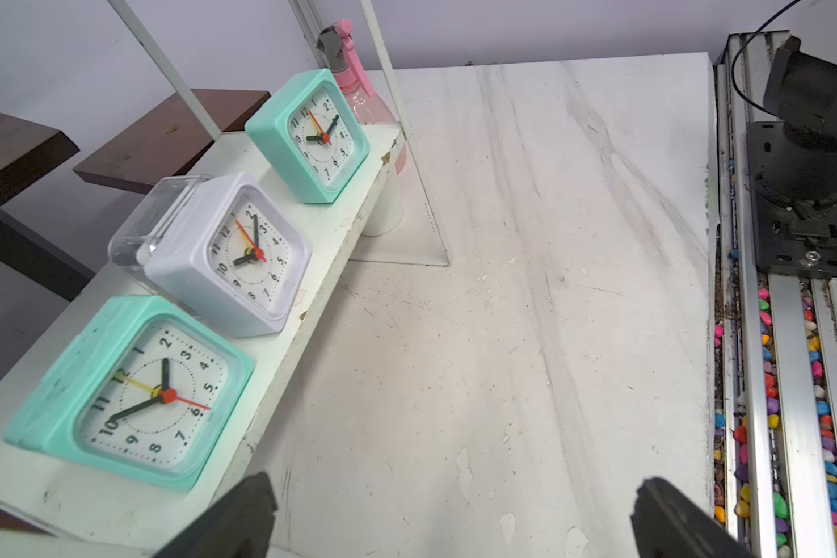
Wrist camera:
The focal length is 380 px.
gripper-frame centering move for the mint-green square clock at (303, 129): Left 9.8 cm, then up 5.9 cm.
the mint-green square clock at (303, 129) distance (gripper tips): 22.5 cm.
